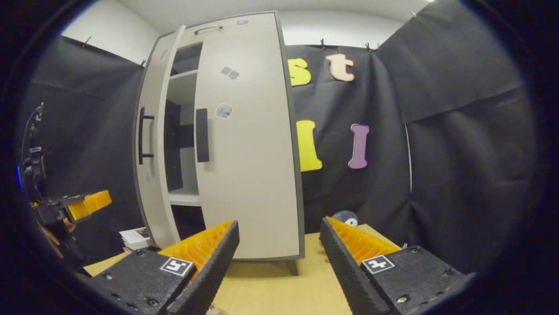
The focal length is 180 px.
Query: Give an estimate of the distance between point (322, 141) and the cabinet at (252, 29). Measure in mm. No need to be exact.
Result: About 739 millimeters.
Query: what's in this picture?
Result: A fisheye wrist view of a pale cabinet on a light wood surface, with black cloth and colourful cutout letters behind it and orange gripper fingers in front.
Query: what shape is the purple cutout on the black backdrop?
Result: It's shaped like a capital letter I, a bar with wider ends.
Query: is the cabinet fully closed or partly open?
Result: It's partly open, with shelves visible inside.
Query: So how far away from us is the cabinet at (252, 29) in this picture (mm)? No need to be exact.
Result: About 435 millimeters.
